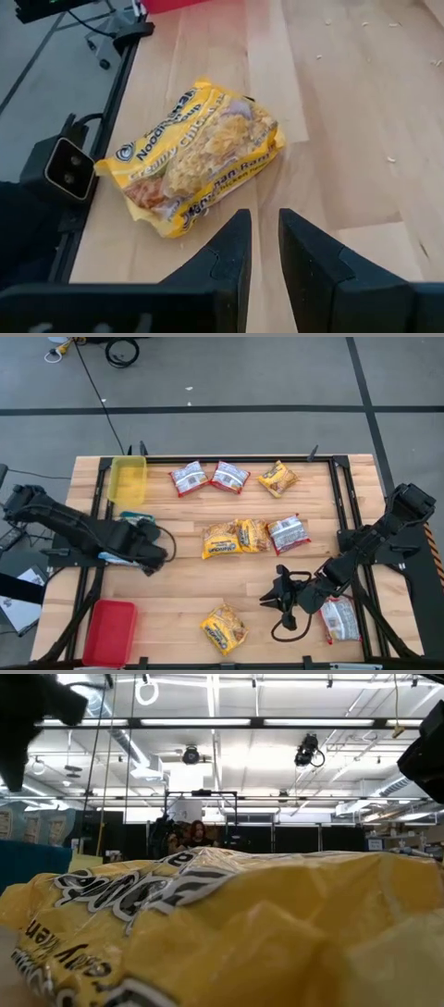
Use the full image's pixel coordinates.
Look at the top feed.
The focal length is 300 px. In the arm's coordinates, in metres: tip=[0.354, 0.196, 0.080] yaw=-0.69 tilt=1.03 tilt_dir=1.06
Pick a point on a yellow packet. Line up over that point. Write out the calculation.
Yellow packet: pixel (190, 157)
Going straight down, the gripper lands at: (299, 289)
Error right in the image: about -0.062 m
Error up in the image: about 0.083 m
Image right, in the arm's axes = (cos(yaw), sin(yaw)) = (cos(-0.69), sin(-0.69)) = (0.771, -0.637)
Image up, in the arm's axes = (-sin(yaw), cos(yaw)) = (0.637, 0.771)
Move = error right * image right + error up * image up = -0.062 * (0.771, -0.637) + 0.083 * (0.637, 0.771) = (0.005, 0.103) m
Target = tip + move = (0.354, 0.196) + (0.005, 0.103) = (0.359, 0.299) m
Length of the move = sqrt(0.005^2 + 0.103^2) = 0.103 m
Lined up before moving (within 0.02 m)? 0.103 >= 0.02, so no
